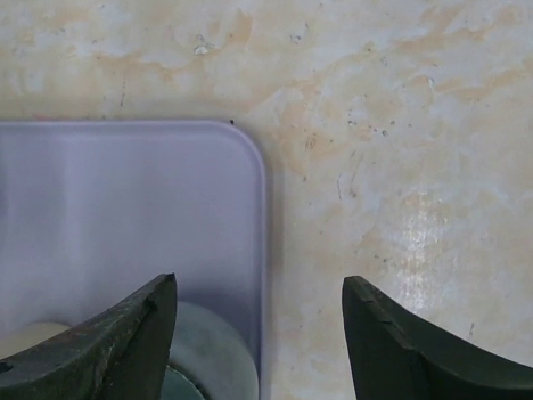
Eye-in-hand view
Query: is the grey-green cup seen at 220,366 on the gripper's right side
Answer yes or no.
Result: No
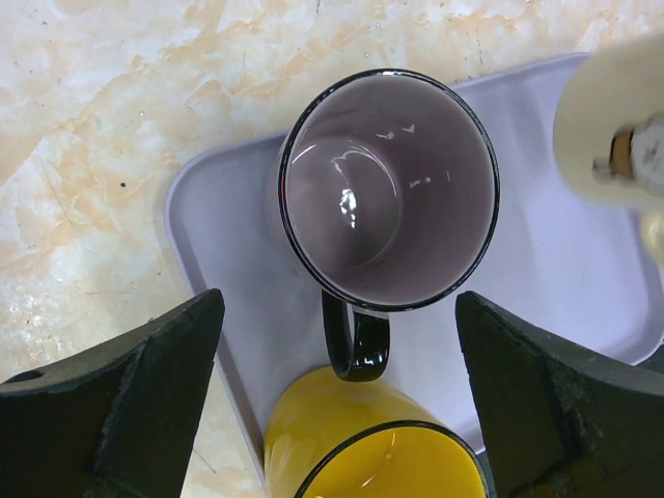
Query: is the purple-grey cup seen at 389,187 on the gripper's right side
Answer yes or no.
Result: Yes
